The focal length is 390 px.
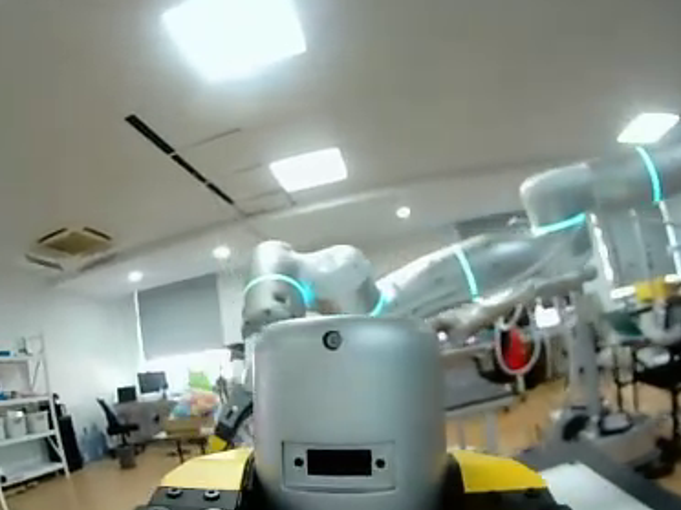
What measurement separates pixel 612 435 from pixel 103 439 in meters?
5.603

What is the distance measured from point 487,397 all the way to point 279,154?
241.0cm

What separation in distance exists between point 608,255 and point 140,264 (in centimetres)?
592.2

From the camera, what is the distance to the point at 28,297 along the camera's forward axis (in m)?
3.740

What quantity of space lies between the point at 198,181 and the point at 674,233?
5474 millimetres

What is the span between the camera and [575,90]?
8.404 feet

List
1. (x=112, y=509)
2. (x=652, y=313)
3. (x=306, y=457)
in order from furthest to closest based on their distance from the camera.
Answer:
(x=652, y=313) → (x=112, y=509) → (x=306, y=457)

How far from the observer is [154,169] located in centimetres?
276.9

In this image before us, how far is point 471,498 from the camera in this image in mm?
70

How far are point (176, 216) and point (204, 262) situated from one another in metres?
1.353

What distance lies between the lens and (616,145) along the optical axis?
3590 millimetres

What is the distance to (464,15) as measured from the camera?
5.979 ft

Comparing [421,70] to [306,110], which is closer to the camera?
[421,70]

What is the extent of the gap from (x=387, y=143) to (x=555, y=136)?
1768 millimetres

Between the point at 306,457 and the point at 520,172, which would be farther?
the point at 520,172

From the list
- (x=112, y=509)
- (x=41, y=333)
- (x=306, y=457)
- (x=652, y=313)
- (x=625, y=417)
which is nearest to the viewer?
(x=306, y=457)

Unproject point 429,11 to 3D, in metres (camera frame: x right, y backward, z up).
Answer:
(0.462, -1.791, 1.351)

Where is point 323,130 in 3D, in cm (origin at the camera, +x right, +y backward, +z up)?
(-13.8, -286.2, 95.3)

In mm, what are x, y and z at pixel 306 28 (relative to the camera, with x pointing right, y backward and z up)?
(-192, -1815, 1216)

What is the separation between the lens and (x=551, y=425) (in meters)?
2.016

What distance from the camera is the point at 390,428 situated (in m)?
0.079

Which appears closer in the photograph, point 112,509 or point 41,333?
point 112,509

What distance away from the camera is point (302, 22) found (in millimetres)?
1770
